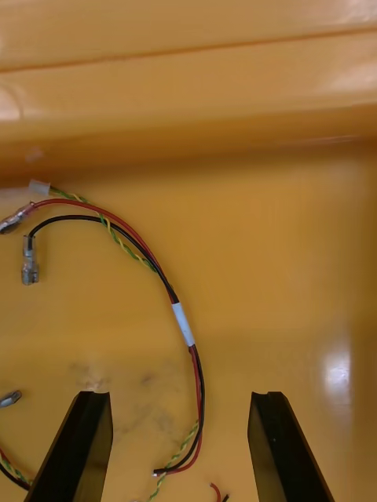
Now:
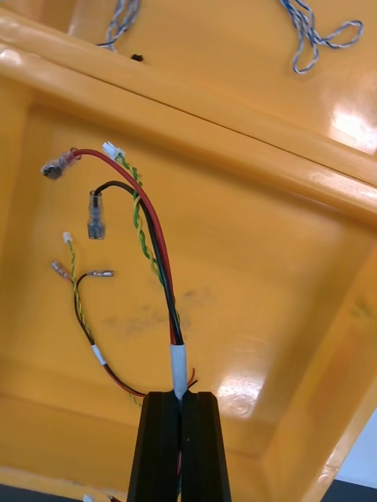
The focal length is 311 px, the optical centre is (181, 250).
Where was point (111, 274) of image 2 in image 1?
[15, 397]
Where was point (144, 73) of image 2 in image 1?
out of view
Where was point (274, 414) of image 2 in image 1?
out of view
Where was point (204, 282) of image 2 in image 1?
[161, 354]
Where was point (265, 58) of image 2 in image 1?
out of view
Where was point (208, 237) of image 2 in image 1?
[129, 284]
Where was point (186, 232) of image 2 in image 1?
[91, 292]
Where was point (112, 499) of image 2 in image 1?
out of view
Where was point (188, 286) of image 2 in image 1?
[140, 369]
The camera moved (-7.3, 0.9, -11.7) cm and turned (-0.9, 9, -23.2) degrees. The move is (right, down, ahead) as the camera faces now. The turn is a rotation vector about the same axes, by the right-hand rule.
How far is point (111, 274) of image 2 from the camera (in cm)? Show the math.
In image 1: (15, 397)
Lens distortion: small
Without the rotation = (15, 397) rotated by (0.9, -9, 23.2) degrees = (-103, 312)
Shift in x = -103 - 111 = -214 px
Pixels from centre = -103 - 181 = -284 px
Depth = (focal length * move right - pixels from centre * move ahead) / shift = (311 * (-7.3) - (-284) * (-11.7)) / (-214) = (-2270.3 - 3322.8) / (-214) = -5593.1 / (-214) = 26.1 cm
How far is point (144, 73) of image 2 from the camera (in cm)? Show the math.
In image 1: out of view, so can't triangulate
Depth by eye: about 16.7 cm
